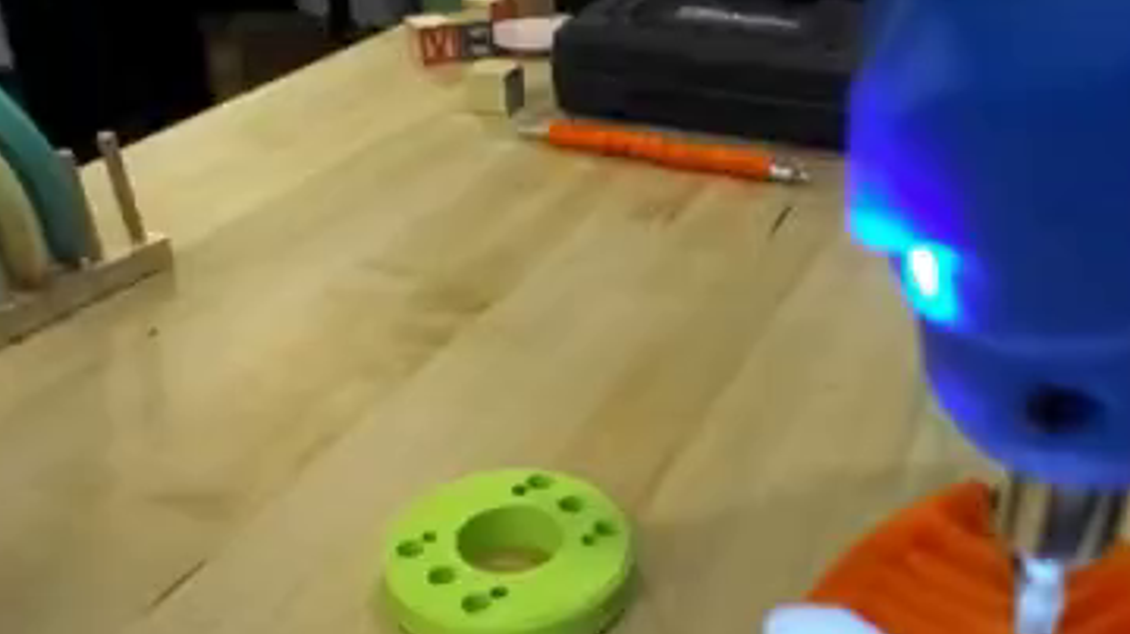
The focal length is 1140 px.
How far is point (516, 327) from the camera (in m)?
0.563
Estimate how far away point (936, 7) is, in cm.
8.0
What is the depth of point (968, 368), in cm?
9.6
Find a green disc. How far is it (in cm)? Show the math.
Pixel: (513, 541)
Edge pixels: (387, 564), (632, 564)
Span in pixels = 632 − 387 = 245 px
Actual span ≈ 8.3 cm
Depth = focal length × actual span ÷ span in pixels = 1140 × 8.3 ÷ 245 = 38.6 cm
